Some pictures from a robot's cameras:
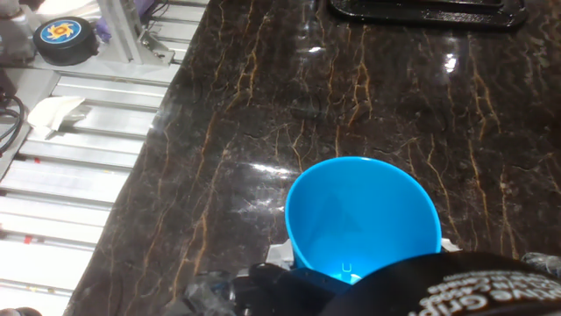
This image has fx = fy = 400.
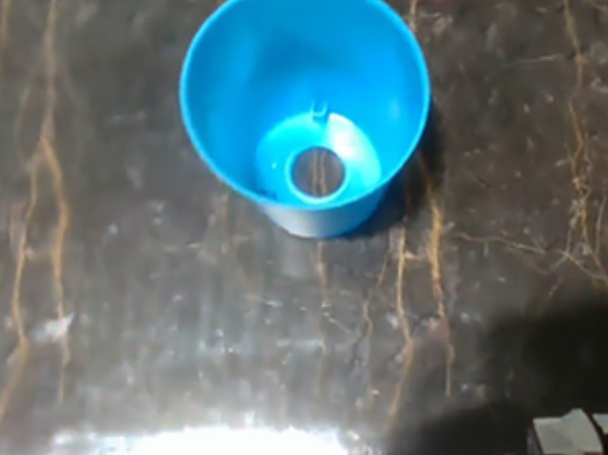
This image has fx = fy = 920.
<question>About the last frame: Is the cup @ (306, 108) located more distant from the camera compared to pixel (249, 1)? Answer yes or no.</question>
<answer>Yes</answer>
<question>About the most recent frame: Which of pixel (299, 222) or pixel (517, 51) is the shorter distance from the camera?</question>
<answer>Pixel (299, 222)</answer>
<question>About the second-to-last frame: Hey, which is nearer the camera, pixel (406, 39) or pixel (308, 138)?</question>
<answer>Pixel (308, 138)</answer>
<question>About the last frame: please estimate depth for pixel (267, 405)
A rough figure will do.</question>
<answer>Approx. 36 cm</answer>
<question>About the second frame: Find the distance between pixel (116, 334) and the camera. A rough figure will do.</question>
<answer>Approx. 37 cm</answer>
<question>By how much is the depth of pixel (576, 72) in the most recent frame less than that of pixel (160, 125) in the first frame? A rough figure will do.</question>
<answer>8 cm</answer>
